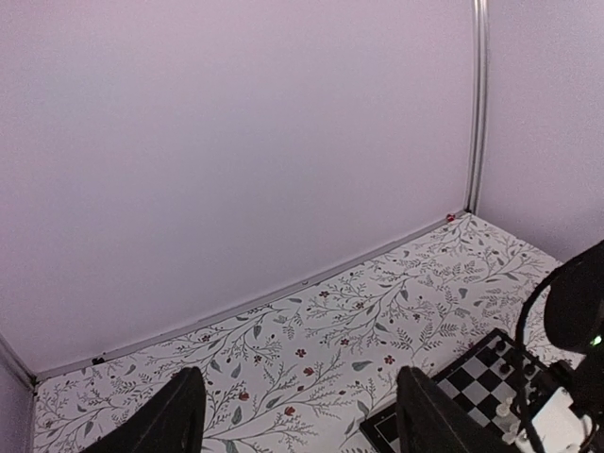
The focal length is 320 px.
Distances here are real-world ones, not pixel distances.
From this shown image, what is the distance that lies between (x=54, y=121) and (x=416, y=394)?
501 millimetres

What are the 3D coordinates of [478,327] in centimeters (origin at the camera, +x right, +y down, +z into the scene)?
(30.8, 18.2, 47.5)

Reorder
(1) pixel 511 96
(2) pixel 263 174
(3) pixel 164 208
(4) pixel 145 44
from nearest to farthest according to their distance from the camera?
1. (4) pixel 145 44
2. (3) pixel 164 208
3. (2) pixel 263 174
4. (1) pixel 511 96

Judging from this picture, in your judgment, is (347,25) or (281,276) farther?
(281,276)

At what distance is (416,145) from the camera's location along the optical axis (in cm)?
67.5

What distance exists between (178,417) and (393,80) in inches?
25.38

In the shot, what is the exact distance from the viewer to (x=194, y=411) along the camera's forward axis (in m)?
0.084

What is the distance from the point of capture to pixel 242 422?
1.271ft

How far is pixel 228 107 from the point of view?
465 mm

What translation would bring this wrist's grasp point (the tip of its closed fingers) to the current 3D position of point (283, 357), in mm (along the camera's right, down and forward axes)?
(-25, 166, 394)

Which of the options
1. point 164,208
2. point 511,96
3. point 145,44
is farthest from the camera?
point 511,96

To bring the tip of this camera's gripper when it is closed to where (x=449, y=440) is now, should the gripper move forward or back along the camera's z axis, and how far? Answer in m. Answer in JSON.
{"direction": "back", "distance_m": 0.039}

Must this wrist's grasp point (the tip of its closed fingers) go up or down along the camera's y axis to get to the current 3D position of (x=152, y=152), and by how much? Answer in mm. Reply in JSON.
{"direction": "up", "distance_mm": 155}

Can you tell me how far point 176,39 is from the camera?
386 millimetres

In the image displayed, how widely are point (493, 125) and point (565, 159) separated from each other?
8.65 inches

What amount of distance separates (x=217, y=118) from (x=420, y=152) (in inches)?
18.07

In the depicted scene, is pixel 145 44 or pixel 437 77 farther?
pixel 437 77

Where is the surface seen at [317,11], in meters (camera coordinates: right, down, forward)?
(0.031, -0.349, 0.457)

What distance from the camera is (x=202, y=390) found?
0.309 feet

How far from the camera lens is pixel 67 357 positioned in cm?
48.2

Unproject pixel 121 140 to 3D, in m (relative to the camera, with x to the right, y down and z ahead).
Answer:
(-0.257, -0.118, 0.407)

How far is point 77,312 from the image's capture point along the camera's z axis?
46.6 cm

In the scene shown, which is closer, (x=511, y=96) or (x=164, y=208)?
(x=164, y=208)

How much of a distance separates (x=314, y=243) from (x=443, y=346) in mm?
318

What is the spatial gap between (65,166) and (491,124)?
36.33 inches

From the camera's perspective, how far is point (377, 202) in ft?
2.246

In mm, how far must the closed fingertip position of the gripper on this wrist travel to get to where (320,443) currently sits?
351
